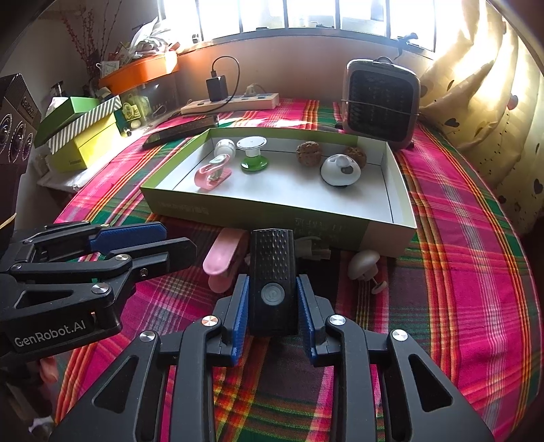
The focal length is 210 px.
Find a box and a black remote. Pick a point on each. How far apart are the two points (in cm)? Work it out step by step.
Box: at (381, 235), depth: about 13.0 cm
Black remote: at (271, 272), depth: about 11.6 cm
Difference in the image plane: about 7.8 cm
Depth difference = 13.0 - 11.6 = 1.4 cm
Distance = sqrt(difference in the image plane^2 + depth difference^2) = sqrt(7.8^2 + 1.4^2) = 7.9 cm
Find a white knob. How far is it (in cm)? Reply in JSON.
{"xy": [362, 264], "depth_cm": 12.1}
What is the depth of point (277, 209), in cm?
14.2
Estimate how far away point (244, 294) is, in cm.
10.0
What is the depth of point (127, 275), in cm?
7.4
